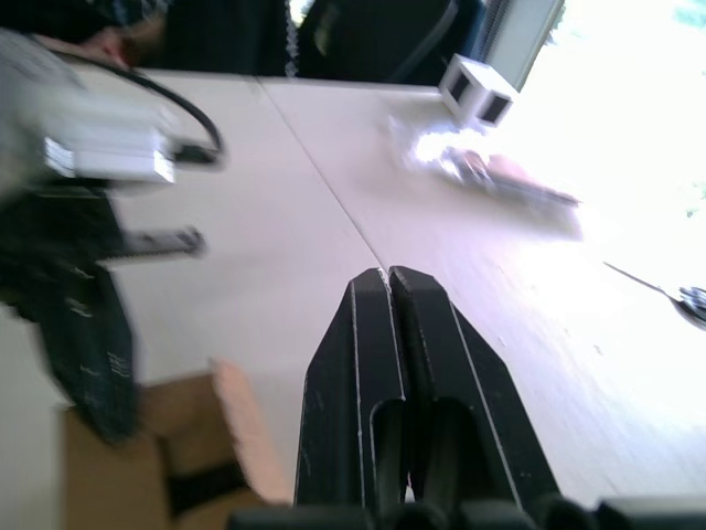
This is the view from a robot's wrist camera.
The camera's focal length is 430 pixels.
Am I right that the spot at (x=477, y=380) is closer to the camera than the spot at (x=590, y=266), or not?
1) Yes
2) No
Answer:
1) Yes
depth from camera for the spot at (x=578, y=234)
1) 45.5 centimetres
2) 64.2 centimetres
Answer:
1) 45.5 centimetres
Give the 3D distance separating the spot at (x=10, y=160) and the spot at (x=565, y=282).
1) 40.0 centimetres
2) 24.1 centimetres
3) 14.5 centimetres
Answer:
1) 40.0 centimetres
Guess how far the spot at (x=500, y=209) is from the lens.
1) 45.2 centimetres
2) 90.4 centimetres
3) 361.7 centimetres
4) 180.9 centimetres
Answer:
1) 45.2 centimetres
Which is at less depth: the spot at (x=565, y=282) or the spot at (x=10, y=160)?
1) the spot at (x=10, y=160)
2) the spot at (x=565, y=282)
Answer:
1) the spot at (x=10, y=160)
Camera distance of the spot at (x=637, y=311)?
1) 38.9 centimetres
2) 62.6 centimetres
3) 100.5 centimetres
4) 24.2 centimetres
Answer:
1) 38.9 centimetres
